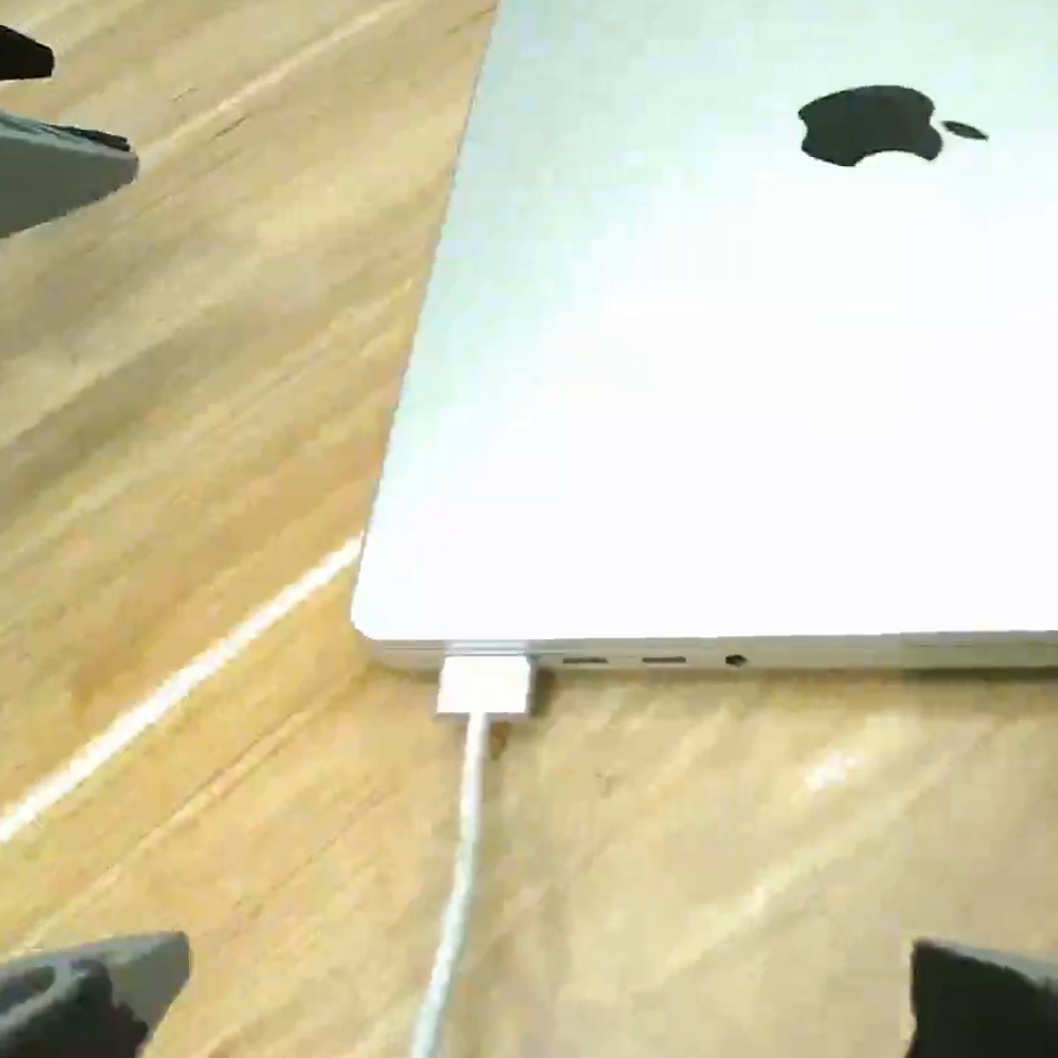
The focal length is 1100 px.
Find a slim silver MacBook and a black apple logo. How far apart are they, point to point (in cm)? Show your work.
Slim silver MacBook: pixel (912, 295), depth ≈ 23.5 cm
Black apple logo: pixel (852, 123), depth ≈ 27.3 cm
Offset in the image plane ≈ 5.8 cm
Depth offset = 27.3 - 23.5 = 3.8 cm
Distance = sqrt(offset in the image plane^2 + depth offset^2) = sqrt(5.8^2 + 3.8^2) = 6.9 cm
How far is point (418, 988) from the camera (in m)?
0.19
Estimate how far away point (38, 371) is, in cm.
30.2
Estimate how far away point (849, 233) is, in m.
0.25
